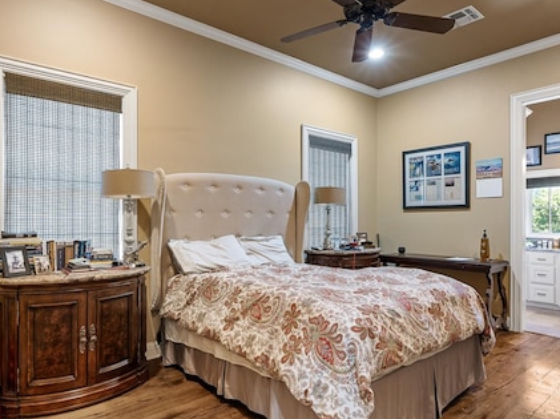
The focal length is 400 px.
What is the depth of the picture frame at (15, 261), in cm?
251.8
